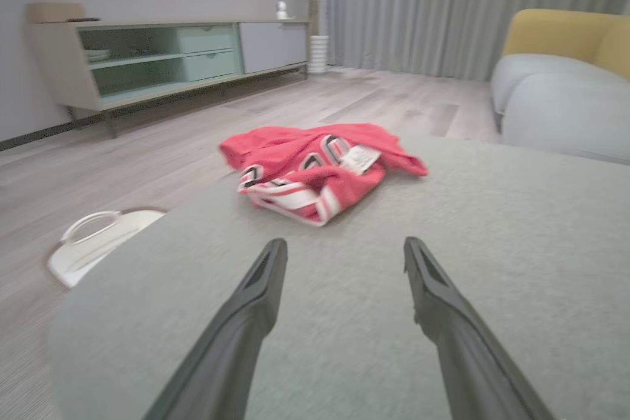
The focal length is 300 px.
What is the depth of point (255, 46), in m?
2.102
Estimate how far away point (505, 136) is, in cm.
120.8
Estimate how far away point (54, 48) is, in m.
1.234
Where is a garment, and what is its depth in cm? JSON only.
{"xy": [320, 168], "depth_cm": 24.7}
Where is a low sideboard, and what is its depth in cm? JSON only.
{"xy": [155, 58], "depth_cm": 152.7}
